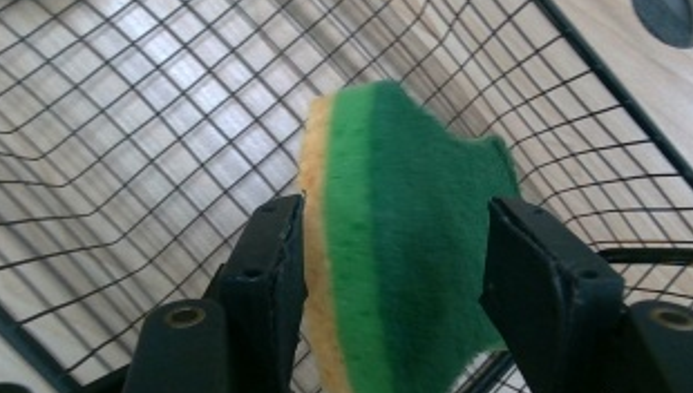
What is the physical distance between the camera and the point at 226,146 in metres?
0.184

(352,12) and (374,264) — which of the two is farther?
(352,12)

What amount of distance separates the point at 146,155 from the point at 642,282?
0.207 metres

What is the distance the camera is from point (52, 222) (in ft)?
0.569

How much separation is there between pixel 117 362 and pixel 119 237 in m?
0.044

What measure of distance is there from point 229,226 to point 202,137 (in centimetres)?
3.5

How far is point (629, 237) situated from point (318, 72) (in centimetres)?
14.7

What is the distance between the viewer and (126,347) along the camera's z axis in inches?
6.79

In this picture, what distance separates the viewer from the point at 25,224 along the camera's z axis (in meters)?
0.172

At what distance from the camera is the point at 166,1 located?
188 millimetres

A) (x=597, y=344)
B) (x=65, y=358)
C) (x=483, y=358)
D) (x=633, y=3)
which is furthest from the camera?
(x=633, y=3)

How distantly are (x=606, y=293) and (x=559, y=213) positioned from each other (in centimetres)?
14.5

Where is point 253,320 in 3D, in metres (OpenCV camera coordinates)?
(-0.013, 0.018, 0.070)

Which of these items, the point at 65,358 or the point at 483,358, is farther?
the point at 483,358

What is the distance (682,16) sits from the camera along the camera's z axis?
0.234 m

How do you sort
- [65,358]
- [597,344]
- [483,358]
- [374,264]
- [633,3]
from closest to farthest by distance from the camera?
[597,344]
[374,264]
[65,358]
[483,358]
[633,3]

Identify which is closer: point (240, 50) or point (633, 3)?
point (240, 50)

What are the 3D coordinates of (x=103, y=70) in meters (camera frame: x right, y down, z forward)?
(-0.090, -0.047, 0.182)

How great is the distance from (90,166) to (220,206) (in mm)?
48

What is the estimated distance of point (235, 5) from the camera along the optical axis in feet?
0.627

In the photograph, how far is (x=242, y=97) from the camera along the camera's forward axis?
18.8cm

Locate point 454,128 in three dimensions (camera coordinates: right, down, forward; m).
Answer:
(0.044, -0.028, 0.197)

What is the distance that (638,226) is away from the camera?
0.205 metres
